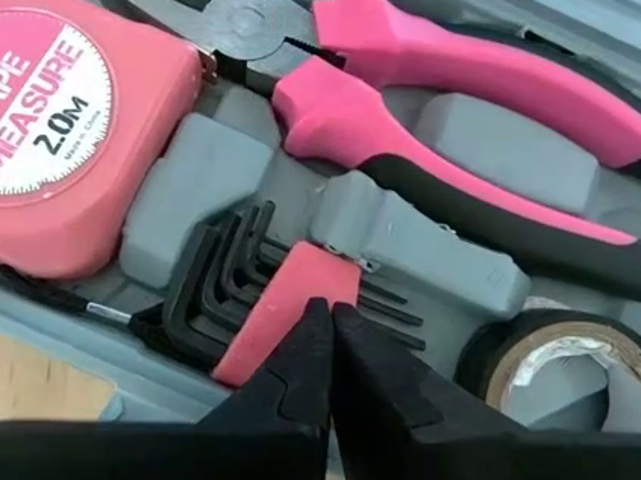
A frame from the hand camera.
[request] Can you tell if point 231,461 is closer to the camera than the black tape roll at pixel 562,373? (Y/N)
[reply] Y
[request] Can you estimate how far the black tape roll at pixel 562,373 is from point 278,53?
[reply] 9 cm
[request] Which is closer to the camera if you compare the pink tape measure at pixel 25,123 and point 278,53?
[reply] the pink tape measure at pixel 25,123
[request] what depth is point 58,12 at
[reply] 10 cm
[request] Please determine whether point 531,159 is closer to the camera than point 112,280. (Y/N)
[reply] N
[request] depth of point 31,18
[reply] 9 cm
